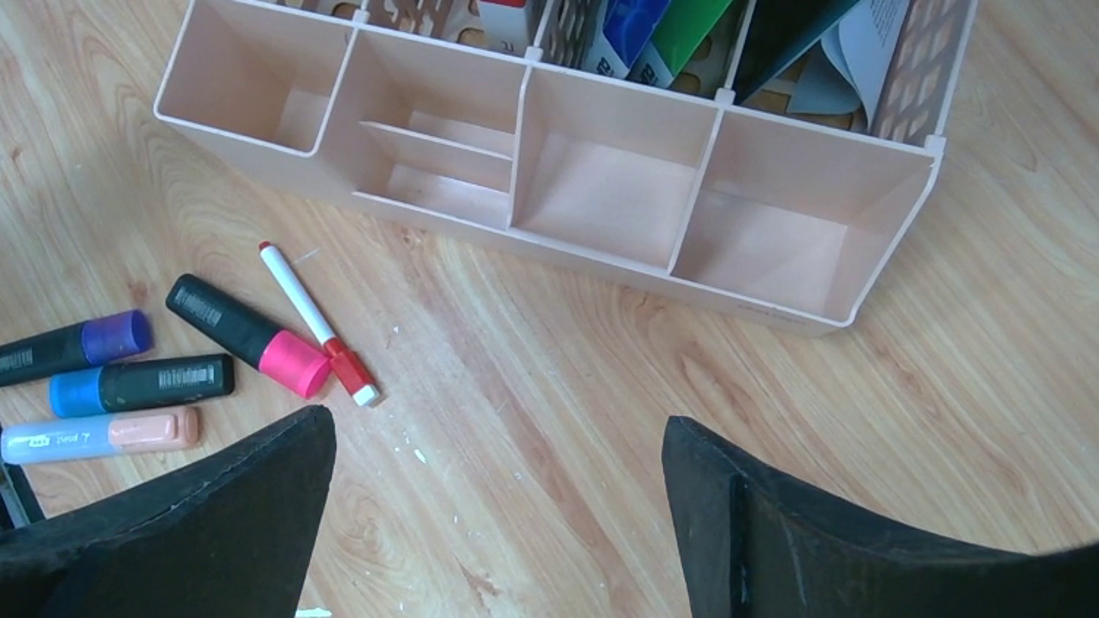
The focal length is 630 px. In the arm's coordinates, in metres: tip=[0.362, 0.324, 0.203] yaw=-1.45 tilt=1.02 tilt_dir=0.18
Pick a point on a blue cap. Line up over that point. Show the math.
Blue cap: pixel (72, 387)
Where the gripper would land: (548, 430)
Error right in the picture ~ -0.270 m
Error up in the picture ~ 0.026 m
Picture right, in the arm's axes = (cos(yaw), sin(yaw)) = (cos(-1.45), sin(-1.45)) = (0.121, -0.993)
Picture up, in the arm's axes = (-sin(yaw), cos(yaw)) = (0.993, 0.121)
Move = error right * picture right + error up * picture up = -0.270 * (0.121, -0.993) + 0.026 * (0.993, 0.121) = (-0.007, 0.271) m
New position = tip + move = (0.362, 0.324) + (-0.007, 0.271) = (0.355, 0.595) m
Length of the move = sqrt((-0.007)**2 + 0.271**2) = 0.271 m
Already lined up (within 0.02 m)? 0.271 >= 0.02, so no
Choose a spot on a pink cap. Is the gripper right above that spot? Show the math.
Pink cap: pixel (296, 365)
Where the gripper would land: (548, 430)
Error right in the picture ~ -0.133 m
Error up in the picture ~ 0.035 m
Picture right, in the arm's axes = (cos(yaw), sin(yaw)) = (cos(-1.45), sin(-1.45)) = (0.121, -0.993)
Picture up, in the arm's axes = (-sin(yaw), cos(yaw)) = (0.993, 0.121)
Move = error right * picture right + error up * picture up = -0.133 * (0.121, -0.993) + 0.035 * (0.993, 0.121) = (0.019, 0.136) m
New position = tip + move = (0.362, 0.324) + (0.019, 0.136) = (0.381, 0.460) m
Length of the move = sqrt(0.019**2 + 0.136**2) = 0.137 m
Lined up (within 0.02 m)? 0.137 >= 0.02, so no
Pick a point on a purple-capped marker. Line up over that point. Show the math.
Purple-capped marker: pixel (101, 340)
Where the gripper would land: (548, 430)
Error right in the picture ~ -0.253 m
Error up in the picture ~ 0.052 m
Picture right, in the arm's axes = (cos(yaw), sin(yaw)) = (cos(-1.45), sin(-1.45)) = (0.121, -0.993)
Picture up, in the arm's axes = (-sin(yaw), cos(yaw)) = (0.993, 0.121)
Move = error right * picture right + error up * picture up = -0.253 * (0.121, -0.993) + 0.052 * (0.993, 0.121) = (0.021, 0.258) m
New position = tip + move = (0.362, 0.324) + (0.021, 0.258) = (0.383, 0.582) m
Length of the move = sqrt(0.021**2 + 0.258**2) = 0.259 m
Already lined up (within 0.02 m)? 0.259 >= 0.02, so no
